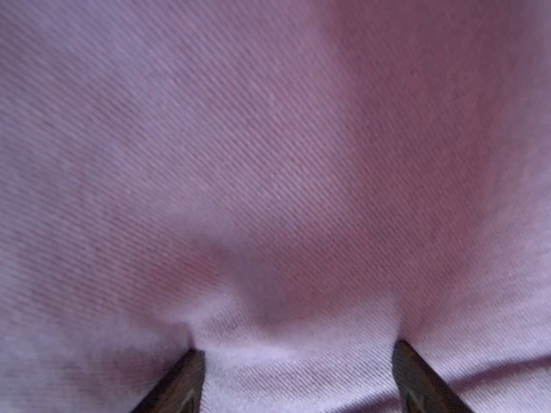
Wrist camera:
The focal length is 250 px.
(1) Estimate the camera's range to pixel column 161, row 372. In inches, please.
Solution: 3.9
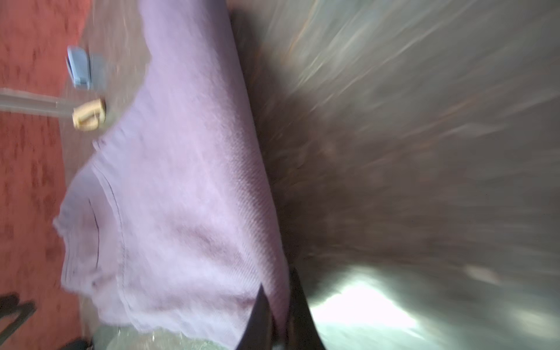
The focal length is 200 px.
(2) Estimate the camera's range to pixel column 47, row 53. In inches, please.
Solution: 18.3
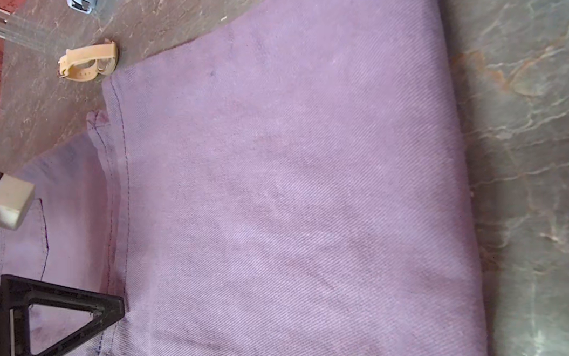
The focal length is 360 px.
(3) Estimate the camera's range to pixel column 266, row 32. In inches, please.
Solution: 8.7
